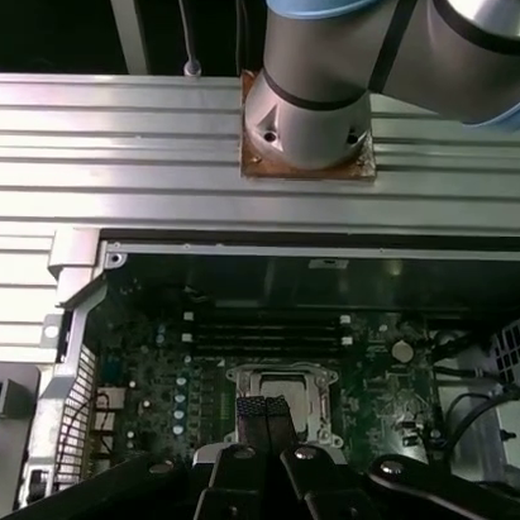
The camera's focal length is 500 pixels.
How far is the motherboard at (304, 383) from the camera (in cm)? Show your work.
True span ~ 30.2 cm
Endpoints: (98, 388), (433, 381)
Span in the image = sqrt((433 - 98)**2 + (388 - 381)**2) = 335 px
Distance from the camera = focal length * true span / span in the image = 500 * 30.2 / 335 = 45.1 cm
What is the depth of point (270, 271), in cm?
40.7
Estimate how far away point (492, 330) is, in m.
0.481
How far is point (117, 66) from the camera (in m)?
1.773
